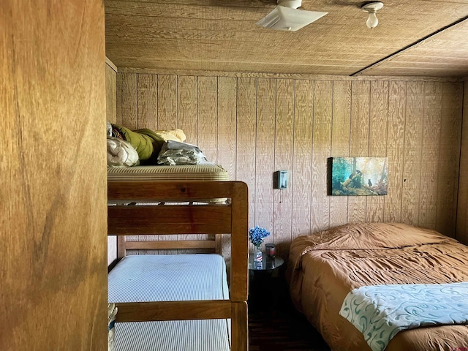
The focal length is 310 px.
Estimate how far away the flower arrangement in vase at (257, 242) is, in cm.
292.8
